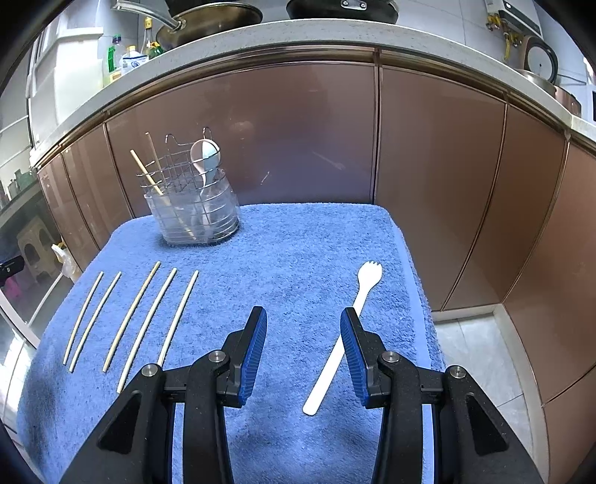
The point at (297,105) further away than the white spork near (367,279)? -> Yes.
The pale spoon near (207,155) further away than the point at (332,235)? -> No.
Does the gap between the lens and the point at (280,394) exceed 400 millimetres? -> No.
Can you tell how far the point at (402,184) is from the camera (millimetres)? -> 401 millimetres.
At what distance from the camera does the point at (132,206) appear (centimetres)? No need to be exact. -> 45 centimetres.
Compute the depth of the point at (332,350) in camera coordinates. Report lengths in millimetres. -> 199 millimetres.
